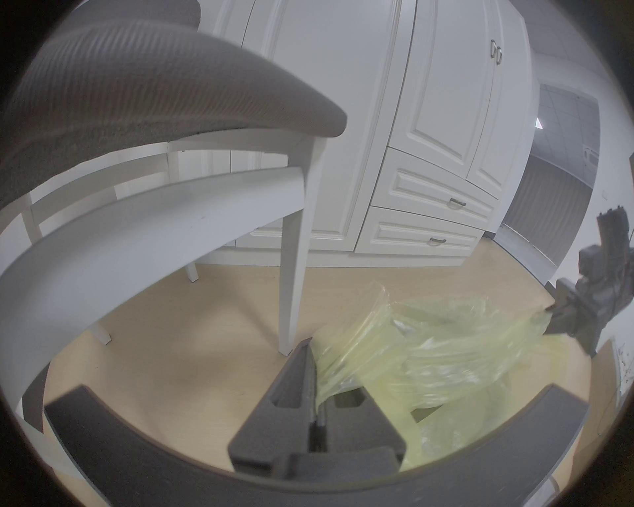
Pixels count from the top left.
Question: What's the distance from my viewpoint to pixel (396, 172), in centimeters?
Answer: 45.3 cm.

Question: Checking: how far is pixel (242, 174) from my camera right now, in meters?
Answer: 0.088 m.

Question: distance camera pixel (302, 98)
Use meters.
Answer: 0.063 m.

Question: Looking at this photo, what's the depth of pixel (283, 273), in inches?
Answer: 8.4 in.

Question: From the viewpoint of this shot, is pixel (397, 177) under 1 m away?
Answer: Yes.

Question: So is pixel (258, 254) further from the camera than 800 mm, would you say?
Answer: No.

